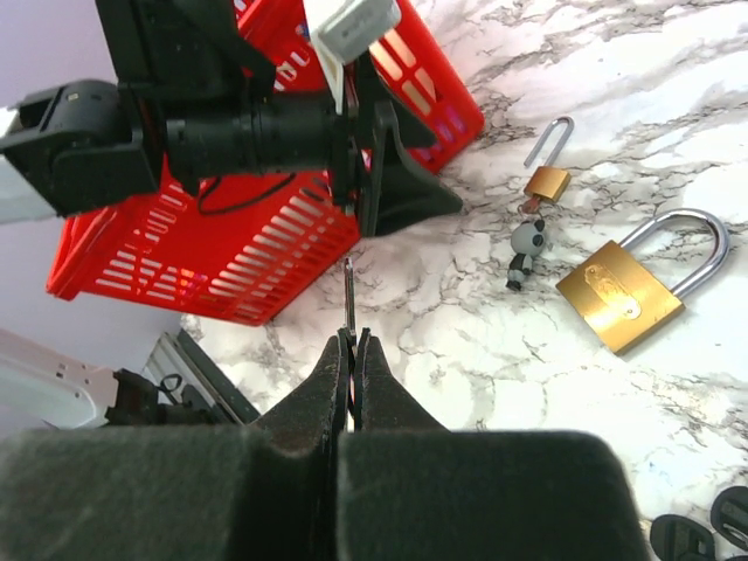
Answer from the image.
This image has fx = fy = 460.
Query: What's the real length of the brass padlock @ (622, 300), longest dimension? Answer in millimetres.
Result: around 100 mm
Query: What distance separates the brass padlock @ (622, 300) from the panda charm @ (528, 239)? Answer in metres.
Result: That's roughly 0.086 m.
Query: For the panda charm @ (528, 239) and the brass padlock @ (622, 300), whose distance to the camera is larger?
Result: The panda charm is further away.
